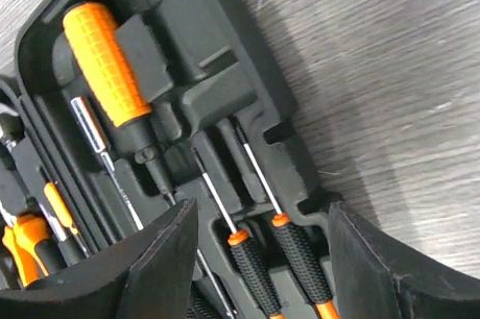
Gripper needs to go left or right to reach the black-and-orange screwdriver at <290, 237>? Right, I think.
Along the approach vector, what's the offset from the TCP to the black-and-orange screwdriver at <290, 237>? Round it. It's 0.01 metres.
